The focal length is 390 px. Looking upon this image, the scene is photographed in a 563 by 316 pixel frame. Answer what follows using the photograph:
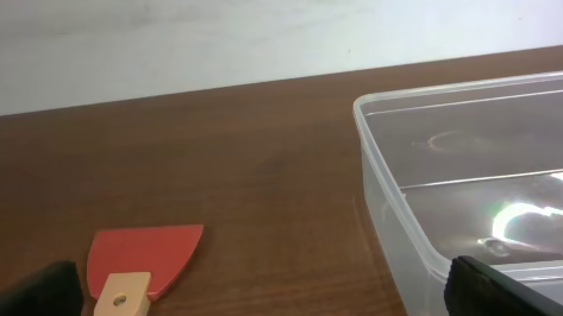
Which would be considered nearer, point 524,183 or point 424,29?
point 524,183

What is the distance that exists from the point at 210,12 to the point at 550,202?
46.9 centimetres

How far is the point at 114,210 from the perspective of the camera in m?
0.385

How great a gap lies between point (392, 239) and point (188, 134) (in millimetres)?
318

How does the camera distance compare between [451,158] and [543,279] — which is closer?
[543,279]

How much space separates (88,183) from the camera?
43.0cm

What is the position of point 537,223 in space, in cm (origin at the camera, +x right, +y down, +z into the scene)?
(20.9, 5.4, 32.3)

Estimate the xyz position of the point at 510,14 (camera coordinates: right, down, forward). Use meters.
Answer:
(0.347, -0.218, 0.588)

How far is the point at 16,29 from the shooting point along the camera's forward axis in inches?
21.37

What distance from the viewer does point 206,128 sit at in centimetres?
50.5

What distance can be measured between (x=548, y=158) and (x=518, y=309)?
35.3 cm

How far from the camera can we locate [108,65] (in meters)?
0.580

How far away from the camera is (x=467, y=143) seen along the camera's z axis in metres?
0.349

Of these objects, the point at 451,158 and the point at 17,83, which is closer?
the point at 451,158

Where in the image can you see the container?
[399, 189]

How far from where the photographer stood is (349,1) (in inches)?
22.02

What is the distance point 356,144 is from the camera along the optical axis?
0.442 m

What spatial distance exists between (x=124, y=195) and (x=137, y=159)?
2.66 inches
